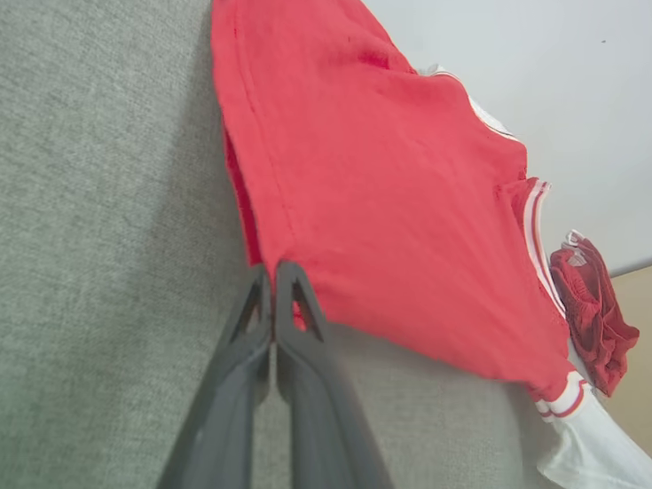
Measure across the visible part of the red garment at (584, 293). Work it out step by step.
Actual span ≈ 16.4 cm
Endpoints: (561, 248), (624, 373)
Span in pixels = √((624 - 561)² + (373 - 248)²) = 140 px
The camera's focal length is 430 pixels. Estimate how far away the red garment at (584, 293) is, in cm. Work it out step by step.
Distance from the camera = focal length × actual span / span in pixels = 430 × 16.4 / 140 = 50.4 cm
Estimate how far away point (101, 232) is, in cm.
12.6
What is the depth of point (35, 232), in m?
0.113
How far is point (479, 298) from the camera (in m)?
0.241
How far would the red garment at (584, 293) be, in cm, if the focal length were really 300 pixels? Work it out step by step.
Distance from the camera = focal length × actual span / span in pixels = 300 × 16.4 / 140 = 35.1 cm
